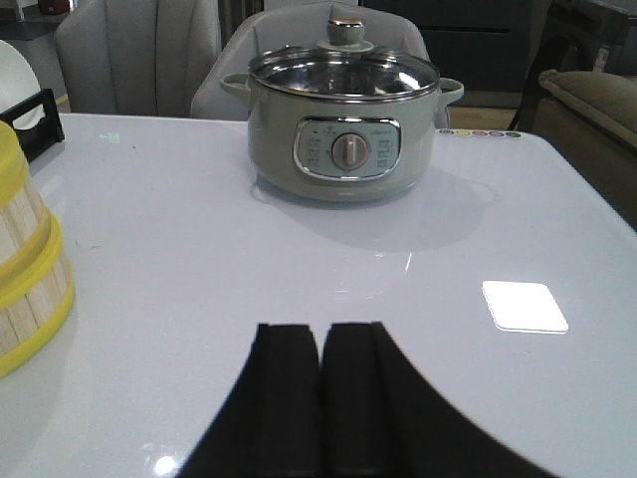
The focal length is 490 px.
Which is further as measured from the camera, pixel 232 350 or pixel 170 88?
pixel 170 88

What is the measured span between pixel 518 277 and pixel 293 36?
26.76 inches

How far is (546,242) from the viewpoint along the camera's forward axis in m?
0.56

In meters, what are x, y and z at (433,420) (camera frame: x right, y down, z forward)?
(0.019, 0.032, 0.081)

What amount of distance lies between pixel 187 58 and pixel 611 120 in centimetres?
114.2

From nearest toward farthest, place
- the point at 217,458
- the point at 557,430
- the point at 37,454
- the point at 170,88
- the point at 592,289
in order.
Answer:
1. the point at 217,458
2. the point at 37,454
3. the point at 557,430
4. the point at 592,289
5. the point at 170,88

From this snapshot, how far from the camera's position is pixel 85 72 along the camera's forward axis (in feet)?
4.67

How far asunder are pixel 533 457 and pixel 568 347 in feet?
0.40

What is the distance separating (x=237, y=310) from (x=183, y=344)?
57 mm

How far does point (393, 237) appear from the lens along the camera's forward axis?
553 millimetres

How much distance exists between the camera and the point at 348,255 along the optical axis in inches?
20.36

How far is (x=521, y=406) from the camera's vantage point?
0.36 metres

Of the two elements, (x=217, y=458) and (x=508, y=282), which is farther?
(x=508, y=282)

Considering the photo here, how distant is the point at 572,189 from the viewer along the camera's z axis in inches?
26.53

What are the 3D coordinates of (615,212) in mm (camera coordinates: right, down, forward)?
(378, -19, 623)

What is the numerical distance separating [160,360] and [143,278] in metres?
0.11

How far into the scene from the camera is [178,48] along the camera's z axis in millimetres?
1405

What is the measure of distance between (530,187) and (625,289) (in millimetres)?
218

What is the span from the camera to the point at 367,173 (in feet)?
1.82

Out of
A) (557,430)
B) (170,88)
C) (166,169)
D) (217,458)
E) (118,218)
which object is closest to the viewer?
(217,458)

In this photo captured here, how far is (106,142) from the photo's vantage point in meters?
0.75

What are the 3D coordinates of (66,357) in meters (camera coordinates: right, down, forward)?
(-0.196, 0.102, 0.390)

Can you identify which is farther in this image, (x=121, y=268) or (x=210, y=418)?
(x=121, y=268)
